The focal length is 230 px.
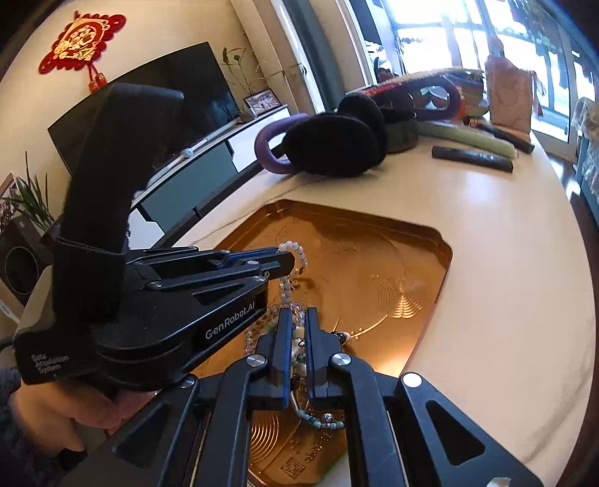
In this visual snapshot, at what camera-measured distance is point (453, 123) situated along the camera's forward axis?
0.35 meters

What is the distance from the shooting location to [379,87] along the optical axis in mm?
311

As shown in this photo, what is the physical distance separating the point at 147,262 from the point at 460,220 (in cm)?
28.7

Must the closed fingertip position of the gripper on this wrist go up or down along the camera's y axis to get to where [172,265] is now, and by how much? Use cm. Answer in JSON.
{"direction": "up", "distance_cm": 3.0}

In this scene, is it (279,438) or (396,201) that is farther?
(396,201)

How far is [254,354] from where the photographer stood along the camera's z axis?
80 mm

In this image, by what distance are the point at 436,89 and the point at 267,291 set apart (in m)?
0.71

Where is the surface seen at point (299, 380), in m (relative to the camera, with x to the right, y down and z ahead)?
(0.001, 0.086, 0.140)

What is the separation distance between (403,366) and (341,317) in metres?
0.07

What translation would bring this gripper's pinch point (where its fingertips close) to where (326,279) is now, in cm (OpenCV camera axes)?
(2.5, -1.3, 8.4)

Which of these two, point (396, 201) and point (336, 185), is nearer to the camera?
point (396, 201)

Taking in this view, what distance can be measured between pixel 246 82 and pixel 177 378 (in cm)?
176.4

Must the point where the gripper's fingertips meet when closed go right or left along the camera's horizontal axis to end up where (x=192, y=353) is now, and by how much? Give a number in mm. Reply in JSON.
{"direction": "left", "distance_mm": 37}

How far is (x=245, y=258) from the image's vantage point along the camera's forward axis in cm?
15.3

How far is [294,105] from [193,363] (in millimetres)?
1782

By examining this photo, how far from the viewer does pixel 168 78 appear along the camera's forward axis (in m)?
0.87

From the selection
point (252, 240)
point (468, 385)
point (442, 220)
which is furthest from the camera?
point (252, 240)

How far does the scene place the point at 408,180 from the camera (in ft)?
0.94

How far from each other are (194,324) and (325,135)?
275mm

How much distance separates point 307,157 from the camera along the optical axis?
31.3 centimetres

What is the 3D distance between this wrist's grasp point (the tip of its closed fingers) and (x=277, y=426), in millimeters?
88

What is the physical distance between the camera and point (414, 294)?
17.0 cm

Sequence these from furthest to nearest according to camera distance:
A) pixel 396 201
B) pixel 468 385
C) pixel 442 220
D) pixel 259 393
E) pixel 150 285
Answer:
pixel 396 201, pixel 442 220, pixel 468 385, pixel 150 285, pixel 259 393

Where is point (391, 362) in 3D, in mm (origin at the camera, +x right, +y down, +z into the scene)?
(66, 76, 140)

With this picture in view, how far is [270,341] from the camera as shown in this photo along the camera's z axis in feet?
0.31

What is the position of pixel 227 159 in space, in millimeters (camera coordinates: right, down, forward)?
(-410, -555, 1210)

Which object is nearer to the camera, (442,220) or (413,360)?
(413,360)
